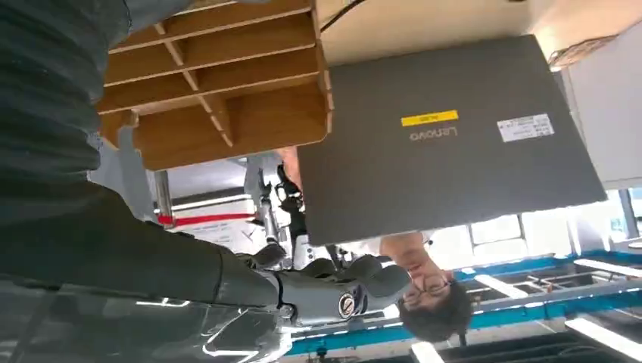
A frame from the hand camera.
What's the spatial distance between pixel (474, 110) and pixel (487, 215)?
a. 14.0 centimetres b. 54.4 centimetres c. 7.1 centimetres d. 27.6 centimetres

a

Tell me the distance from the viewpoint to pixel (163, 154).
a. 74.0 centimetres b. 34.1 centimetres

b

How far back from the lens is pixel (474, 110)?
a. 6.5 centimetres b. 42.4 centimetres c. 12.1 centimetres d. 22.6 centimetres

b

Depth of pixel (376, 202) from the viewer?
a. 76.2 centimetres b. 145.1 centimetres c. 276.4 centimetres d. 40.0 centimetres

d

Check whether the distance from the camera to pixel (429, 82) exceeds 59 centimetres.
a. Yes b. No

b

Compute the norm of the vector from pixel (429, 82) to pixel (379, 225).
a. 10.4 centimetres b. 20.8 centimetres

b

